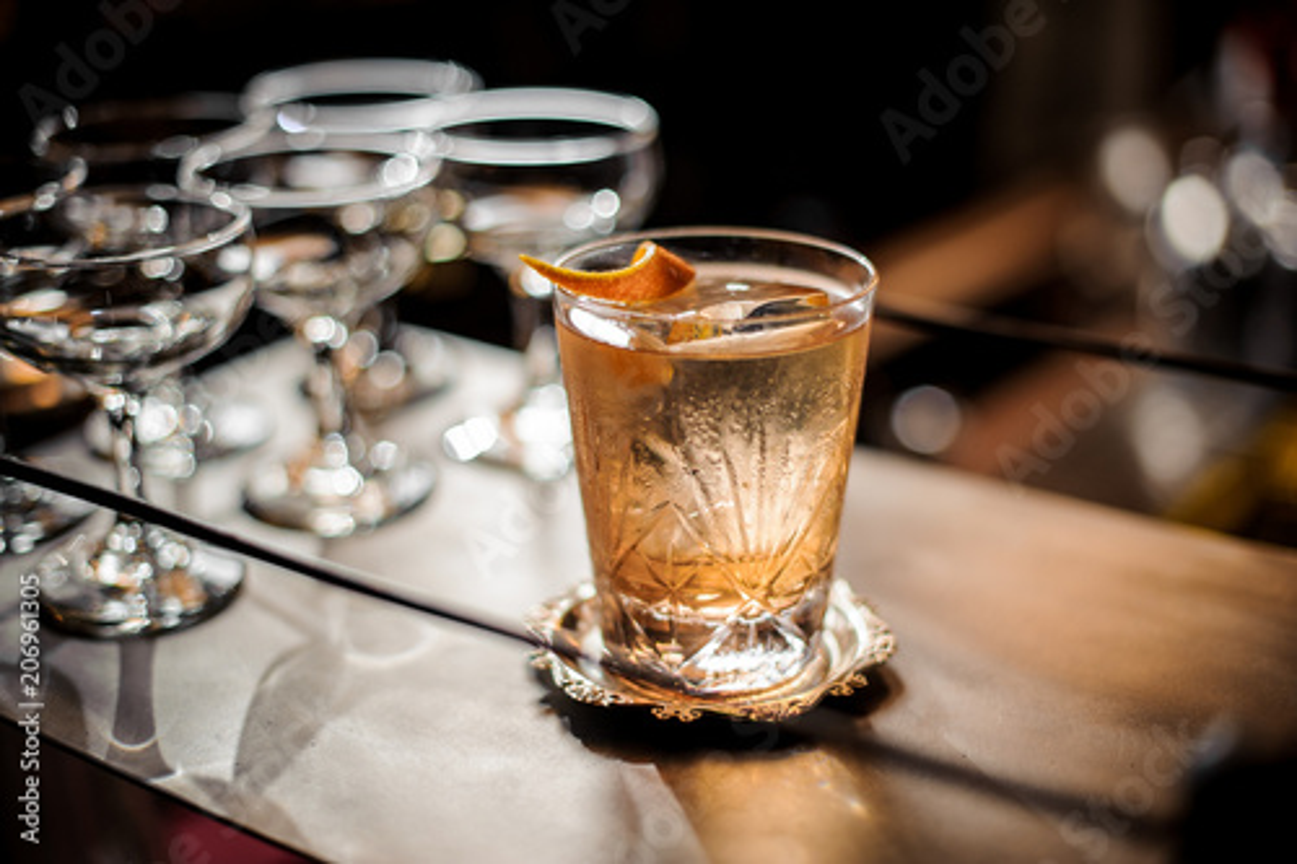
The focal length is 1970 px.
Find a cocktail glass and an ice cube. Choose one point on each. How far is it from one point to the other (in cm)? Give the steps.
Cocktail glass: pixel (717, 452), depth ≈ 50.6 cm
Ice cube: pixel (745, 310), depth ≈ 52.2 cm
Difference in the image plane ≈ 3.9 cm
Depth difference = 52.2 - 50.6 = 1.6 cm
Distance = √(difference in the image plane² + depth difference²) = √(3.9² + 1.6²) = 4.2 cm
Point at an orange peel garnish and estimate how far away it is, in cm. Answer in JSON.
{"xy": [626, 281], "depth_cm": 51.7}
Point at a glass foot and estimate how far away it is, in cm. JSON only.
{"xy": [136, 582], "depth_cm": 59.4}
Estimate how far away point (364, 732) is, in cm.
51.8
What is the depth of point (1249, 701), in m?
0.525
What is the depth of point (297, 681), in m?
0.544
